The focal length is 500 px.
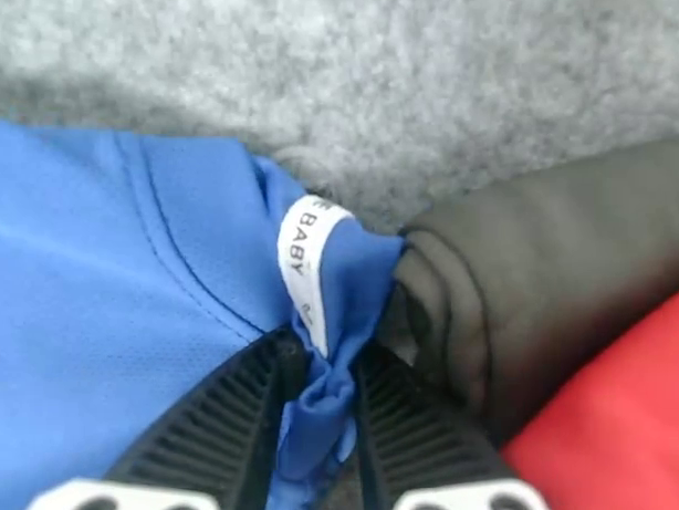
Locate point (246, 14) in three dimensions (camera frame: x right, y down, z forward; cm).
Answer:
(-1.9, -5.0, 10.5)

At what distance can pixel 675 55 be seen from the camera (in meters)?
0.11

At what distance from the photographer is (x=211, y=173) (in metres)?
0.11

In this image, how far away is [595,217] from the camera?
9.3 cm

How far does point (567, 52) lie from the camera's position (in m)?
0.11

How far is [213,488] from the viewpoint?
0.08 metres

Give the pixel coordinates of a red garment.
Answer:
(633, 414)

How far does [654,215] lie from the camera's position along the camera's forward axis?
93 millimetres

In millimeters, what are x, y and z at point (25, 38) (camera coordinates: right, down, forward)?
(-65, -45, 105)

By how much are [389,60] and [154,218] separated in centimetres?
6.1

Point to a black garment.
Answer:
(520, 280)

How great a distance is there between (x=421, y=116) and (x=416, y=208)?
0.02 meters

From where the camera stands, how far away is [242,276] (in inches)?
4.48

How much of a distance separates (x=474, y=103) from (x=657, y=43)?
1.67 inches

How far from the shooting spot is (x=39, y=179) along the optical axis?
0.10 m

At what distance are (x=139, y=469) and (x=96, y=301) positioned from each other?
0.04 meters
